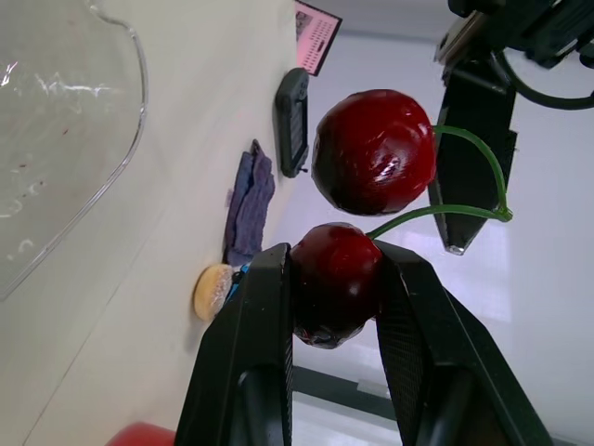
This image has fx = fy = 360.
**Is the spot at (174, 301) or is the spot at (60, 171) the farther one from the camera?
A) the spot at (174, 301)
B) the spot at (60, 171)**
A) the spot at (174, 301)

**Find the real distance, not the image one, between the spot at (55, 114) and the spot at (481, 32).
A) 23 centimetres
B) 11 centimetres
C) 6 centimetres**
A) 23 centimetres

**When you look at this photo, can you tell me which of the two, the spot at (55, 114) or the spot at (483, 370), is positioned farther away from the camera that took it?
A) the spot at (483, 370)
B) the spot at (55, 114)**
B) the spot at (55, 114)

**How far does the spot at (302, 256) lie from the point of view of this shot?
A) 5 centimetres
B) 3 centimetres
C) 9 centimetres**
C) 9 centimetres

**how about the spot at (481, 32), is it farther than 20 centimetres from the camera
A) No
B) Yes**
A) No

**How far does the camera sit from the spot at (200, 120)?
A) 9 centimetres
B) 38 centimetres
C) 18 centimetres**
B) 38 centimetres

